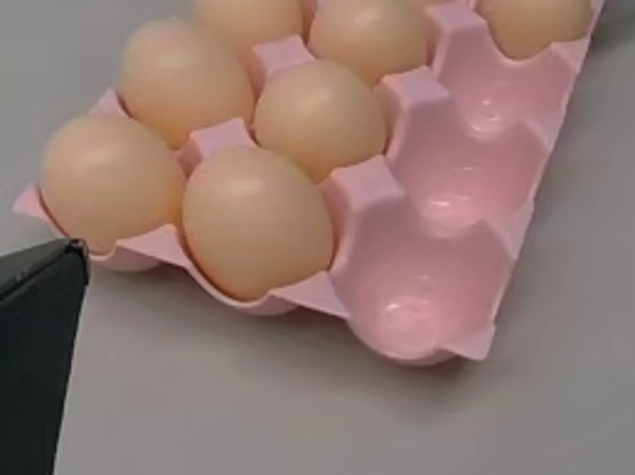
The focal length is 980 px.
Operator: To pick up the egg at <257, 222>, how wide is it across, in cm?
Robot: 3.6cm
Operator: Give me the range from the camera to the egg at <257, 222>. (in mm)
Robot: 246mm
